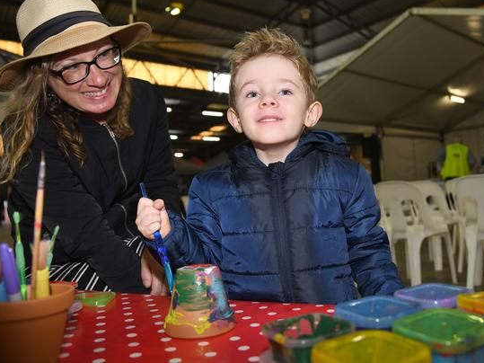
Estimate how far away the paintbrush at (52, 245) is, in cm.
70.5
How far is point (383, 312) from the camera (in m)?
0.569
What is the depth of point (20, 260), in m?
0.677
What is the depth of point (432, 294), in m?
0.634
